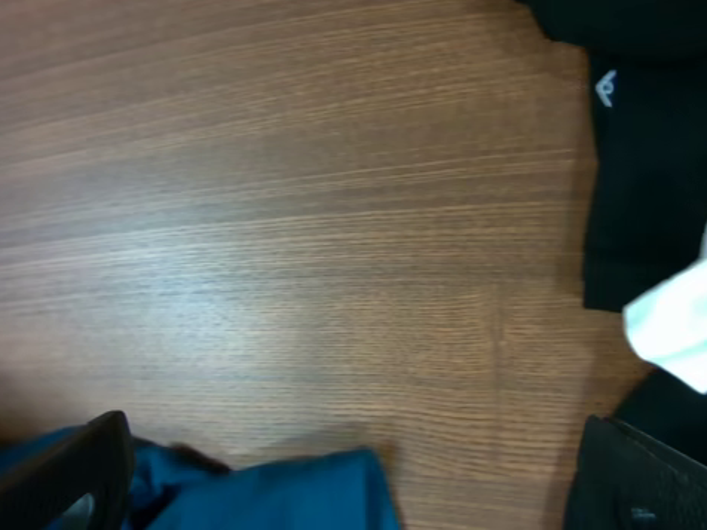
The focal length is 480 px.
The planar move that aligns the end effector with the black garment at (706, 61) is 6 in to the right and 3 in up.
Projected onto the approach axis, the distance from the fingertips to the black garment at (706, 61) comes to 6 in.
